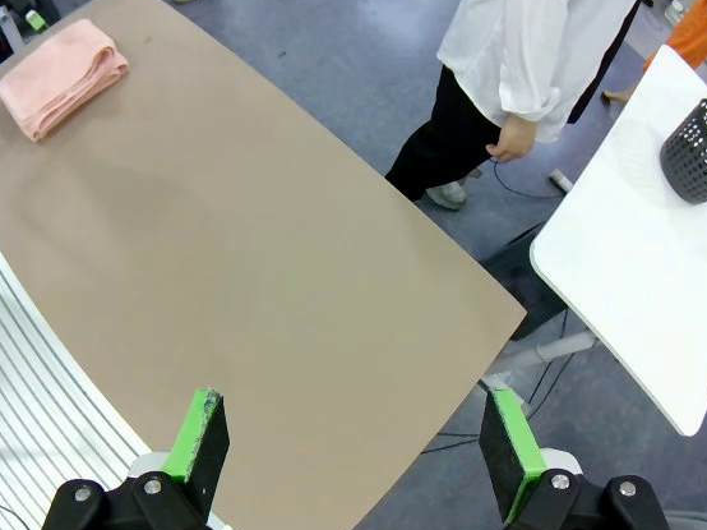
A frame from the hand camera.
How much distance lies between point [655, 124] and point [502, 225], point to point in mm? 919 mm
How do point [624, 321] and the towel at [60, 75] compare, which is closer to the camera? the towel at [60, 75]
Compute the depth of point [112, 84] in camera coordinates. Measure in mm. 792 mm
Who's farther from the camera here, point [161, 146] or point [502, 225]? point [502, 225]
